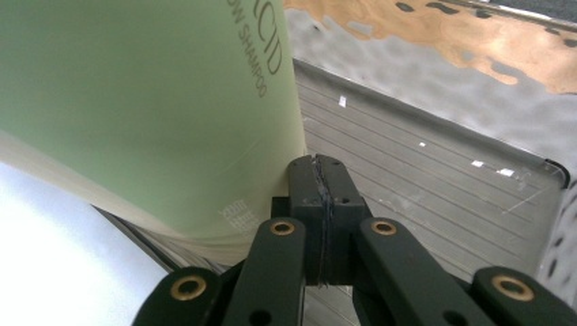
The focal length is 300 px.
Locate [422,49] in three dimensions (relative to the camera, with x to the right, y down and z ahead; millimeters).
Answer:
(71, -60, 155)

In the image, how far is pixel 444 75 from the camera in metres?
0.160

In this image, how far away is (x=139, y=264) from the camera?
0.556 ft

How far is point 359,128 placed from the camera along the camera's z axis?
189 millimetres

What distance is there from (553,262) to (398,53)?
0.128 metres

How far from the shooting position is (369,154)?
18.0 centimetres

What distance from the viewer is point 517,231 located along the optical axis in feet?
0.487

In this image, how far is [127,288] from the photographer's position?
0.164 m

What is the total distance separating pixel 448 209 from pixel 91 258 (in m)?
0.207

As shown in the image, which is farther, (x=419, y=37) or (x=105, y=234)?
(x=105, y=234)

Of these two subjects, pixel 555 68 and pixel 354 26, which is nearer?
pixel 555 68

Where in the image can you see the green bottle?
(150,109)

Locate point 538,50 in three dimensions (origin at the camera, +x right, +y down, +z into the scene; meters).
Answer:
(0.106, -0.048, 0.125)

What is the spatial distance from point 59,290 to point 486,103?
26.1 centimetres

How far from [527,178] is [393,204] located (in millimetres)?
73

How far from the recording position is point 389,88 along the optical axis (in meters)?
0.191

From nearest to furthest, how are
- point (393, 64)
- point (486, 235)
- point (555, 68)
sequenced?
point (555, 68) < point (486, 235) < point (393, 64)

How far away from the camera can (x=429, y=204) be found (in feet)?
0.527
